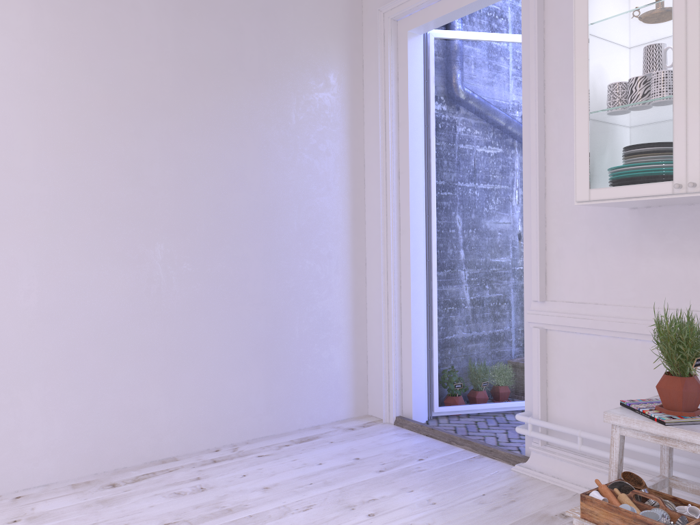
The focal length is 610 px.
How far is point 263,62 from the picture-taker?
349 cm

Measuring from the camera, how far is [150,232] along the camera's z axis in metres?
3.11

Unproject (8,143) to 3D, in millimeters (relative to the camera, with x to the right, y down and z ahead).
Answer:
(-1537, -537, 2729)

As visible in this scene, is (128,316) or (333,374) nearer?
(128,316)

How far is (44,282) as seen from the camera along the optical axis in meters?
2.82

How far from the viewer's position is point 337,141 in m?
3.80

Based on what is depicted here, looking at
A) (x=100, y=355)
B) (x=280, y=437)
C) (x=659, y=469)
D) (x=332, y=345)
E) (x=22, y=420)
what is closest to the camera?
(x=659, y=469)

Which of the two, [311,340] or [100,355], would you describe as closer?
[100,355]

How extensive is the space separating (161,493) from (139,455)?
441 mm

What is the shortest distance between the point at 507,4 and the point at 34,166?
341cm

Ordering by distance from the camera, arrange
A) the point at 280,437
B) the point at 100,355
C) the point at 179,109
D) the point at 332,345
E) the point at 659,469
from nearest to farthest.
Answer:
the point at 659,469
the point at 100,355
the point at 179,109
the point at 280,437
the point at 332,345

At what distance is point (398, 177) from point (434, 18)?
93 centimetres

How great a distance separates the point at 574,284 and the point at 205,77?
7.13 feet

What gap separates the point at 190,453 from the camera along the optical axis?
3249 mm

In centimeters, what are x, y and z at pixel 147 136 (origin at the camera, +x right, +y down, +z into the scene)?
(-103, -65, 310)

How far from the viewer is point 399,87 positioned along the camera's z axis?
3714mm

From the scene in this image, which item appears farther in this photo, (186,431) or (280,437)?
(280,437)

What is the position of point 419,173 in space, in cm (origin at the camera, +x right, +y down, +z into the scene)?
(42, -54, 371)

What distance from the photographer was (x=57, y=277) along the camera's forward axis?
9.37ft

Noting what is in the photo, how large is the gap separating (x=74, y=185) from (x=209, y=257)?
0.77 meters

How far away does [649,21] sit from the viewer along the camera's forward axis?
79.8 inches

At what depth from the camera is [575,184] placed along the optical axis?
226 cm

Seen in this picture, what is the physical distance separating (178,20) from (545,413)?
8.91 ft
